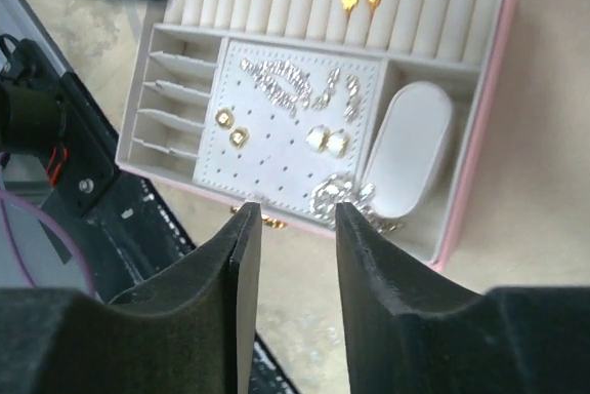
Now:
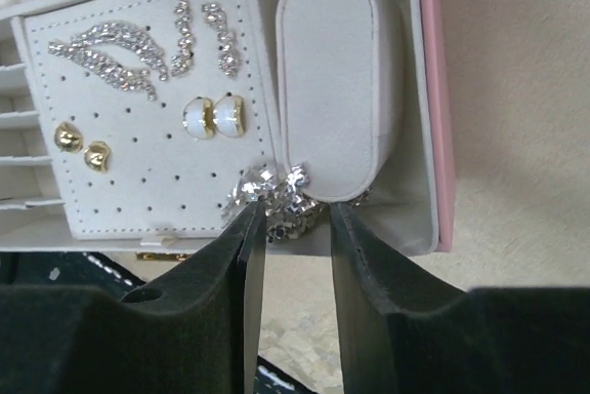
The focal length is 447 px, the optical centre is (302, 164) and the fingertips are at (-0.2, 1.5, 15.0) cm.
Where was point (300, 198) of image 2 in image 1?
[363, 205]
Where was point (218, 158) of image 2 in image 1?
[318, 166]
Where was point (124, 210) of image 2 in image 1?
[238, 177]
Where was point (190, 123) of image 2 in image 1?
[310, 139]
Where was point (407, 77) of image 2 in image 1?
[451, 162]
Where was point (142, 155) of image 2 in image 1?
[269, 147]
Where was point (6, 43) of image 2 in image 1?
[196, 46]
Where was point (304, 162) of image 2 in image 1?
[375, 185]
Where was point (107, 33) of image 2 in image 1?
[281, 68]
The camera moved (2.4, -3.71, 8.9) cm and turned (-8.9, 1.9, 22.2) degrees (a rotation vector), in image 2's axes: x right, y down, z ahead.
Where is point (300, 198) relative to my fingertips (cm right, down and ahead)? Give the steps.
Match in image 1: (363, 205)
Lens distortion: small
Corrected for the turn = (363, 205) rotated by (8.9, -1.9, -22.2) degrees = (346, 114)
Shift in y = 114 - 198 = -84 px
Pixels from centre = 114 - 164 = -50 px
Depth = (focal length * move down - pixels from centre * move ahead) / shift = (447 * (-3.71) - (-50) * 8.9) / (-84) = (-1658.37 - (-445)) / (-84) = -1213.37 / (-84) = 14.4 cm
Right of the camera = (x - centre x) * depth / focal length = (300 - 302) * 14.4 / 447 = -0.1 cm
Down from the camera = (y - centre y) * depth / focal length = (198 - 164) * 14.4 / 447 = 1.1 cm
Offset = (right, down, depth) - fingertips = (-0.1, 1.1, 14.4) - (-0.2, 1.5, 15.0) = (0.1, -0.4, -0.6) cm
Between the fingers? yes
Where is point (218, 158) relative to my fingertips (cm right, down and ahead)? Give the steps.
Match in image 1: (318, 166)
Lens distortion: small
Corrected for the turn = (318, 166) rotated by (8.9, -1.9, -22.2) degrees = (290, 94)
Shift in x = 290 - 218 = 72 px
Pixels from centre = 290 - 302 = -12 px
Depth = (focal length * move right - pixels from centre * move ahead) / shift = (447 * 2.4 - (-12) * 8.9) / 72 = (1072.8 - (-106.8)) / 72 = 1179.6 / 72 = 16.4 cm
Right of the camera = (x - centre x) * depth / focal length = (218 - 302) * 16.4 / 447 = -3.1 cm
Down from the camera = (y - centre y) * depth / focal length = (158 - 164) * 16.4 / 447 = -0.2 cm
Offset = (right, down, depth) - fingertips = (-3.1, -0.2, 16.4) - (-0.2, 1.5, 15.0) = (-2.9, -1.7, 1.4) cm
Between the fingers? no
